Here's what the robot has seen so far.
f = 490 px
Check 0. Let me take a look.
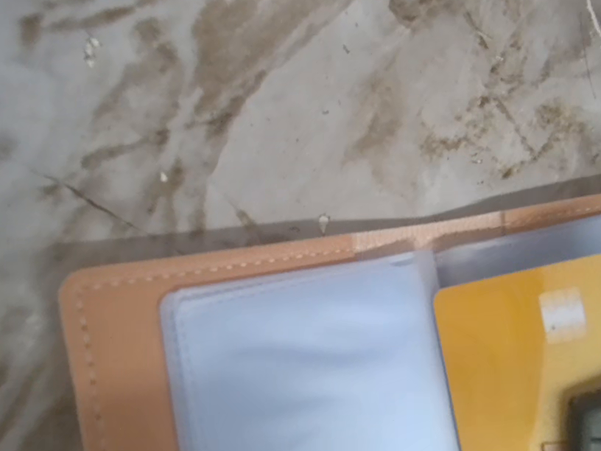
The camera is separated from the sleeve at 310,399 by 94 mm.
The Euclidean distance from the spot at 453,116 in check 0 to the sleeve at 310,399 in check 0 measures 82 mm.
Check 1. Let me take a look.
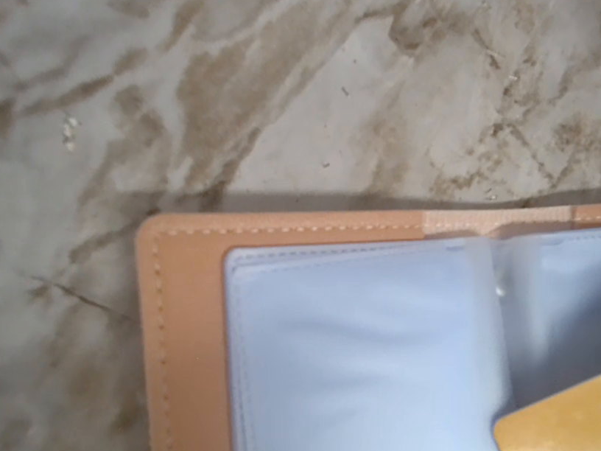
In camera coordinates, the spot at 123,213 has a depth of 100 mm.
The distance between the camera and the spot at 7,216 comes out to 94 mm.
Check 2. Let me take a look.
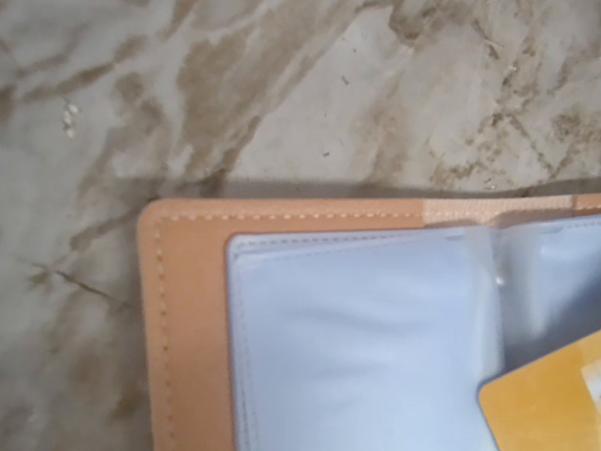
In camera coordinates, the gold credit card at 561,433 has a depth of 104 mm.
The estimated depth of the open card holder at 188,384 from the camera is 92 mm.
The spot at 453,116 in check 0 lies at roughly 137 mm from the camera.
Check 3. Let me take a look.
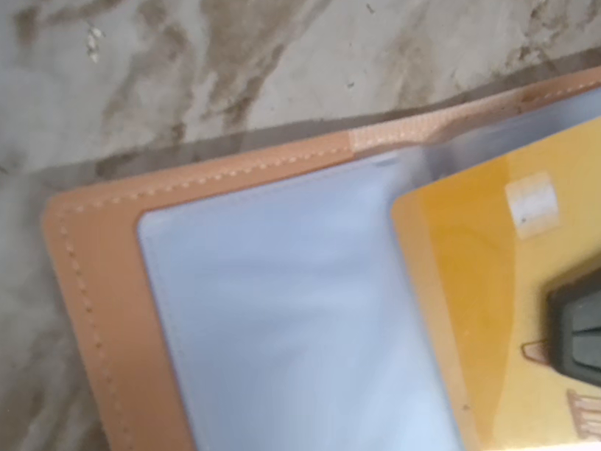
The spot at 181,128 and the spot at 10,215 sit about 35 mm from each other.
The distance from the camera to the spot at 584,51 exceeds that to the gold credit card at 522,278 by 31 mm.
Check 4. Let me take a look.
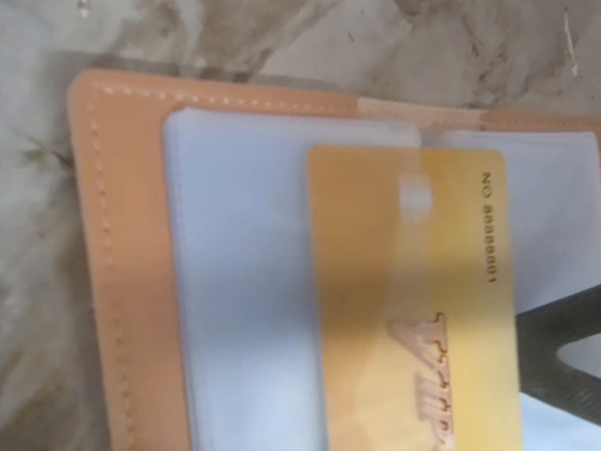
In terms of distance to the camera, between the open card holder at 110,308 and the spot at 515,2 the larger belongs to the spot at 515,2.
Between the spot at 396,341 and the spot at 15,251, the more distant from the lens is the spot at 396,341.
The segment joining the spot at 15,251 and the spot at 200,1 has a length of 59 mm.
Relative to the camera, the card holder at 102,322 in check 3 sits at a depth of 91 mm.
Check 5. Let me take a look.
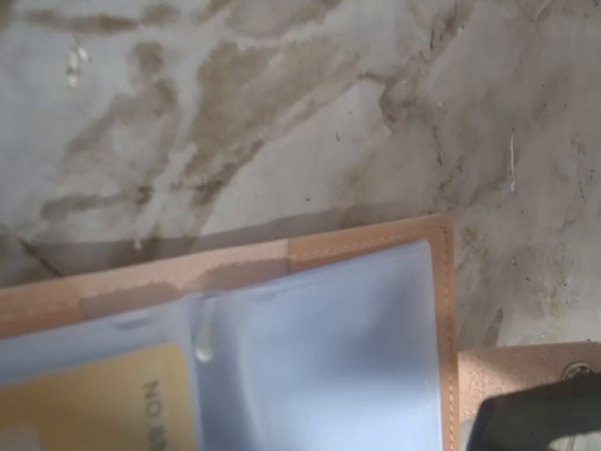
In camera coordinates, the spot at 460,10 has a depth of 159 mm.
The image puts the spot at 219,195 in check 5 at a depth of 100 mm.
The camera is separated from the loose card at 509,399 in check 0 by 103 mm.
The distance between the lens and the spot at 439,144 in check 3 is 117 mm.
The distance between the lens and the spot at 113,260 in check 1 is 97 mm.
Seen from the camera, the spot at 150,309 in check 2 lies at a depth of 94 mm.
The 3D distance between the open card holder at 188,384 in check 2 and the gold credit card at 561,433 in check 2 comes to 81 mm.
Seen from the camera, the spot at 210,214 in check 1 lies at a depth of 101 mm.
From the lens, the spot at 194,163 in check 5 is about 97 mm away.
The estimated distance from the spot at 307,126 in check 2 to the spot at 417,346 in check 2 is 51 mm.
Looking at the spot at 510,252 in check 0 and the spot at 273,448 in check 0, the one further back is the spot at 510,252 in check 0.
